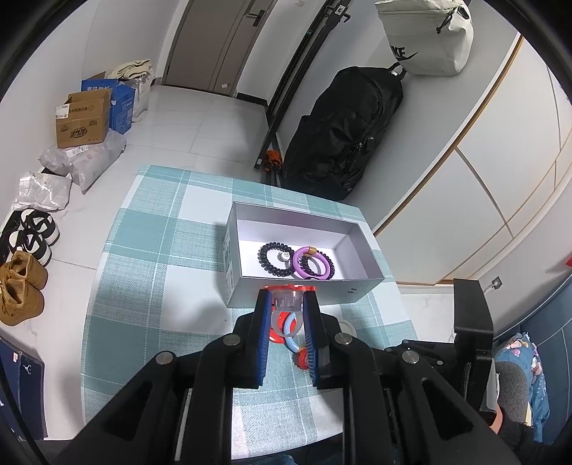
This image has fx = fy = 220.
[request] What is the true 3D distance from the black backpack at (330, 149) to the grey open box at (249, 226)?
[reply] 0.360 m
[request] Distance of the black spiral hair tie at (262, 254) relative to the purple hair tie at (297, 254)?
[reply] 0.044 m
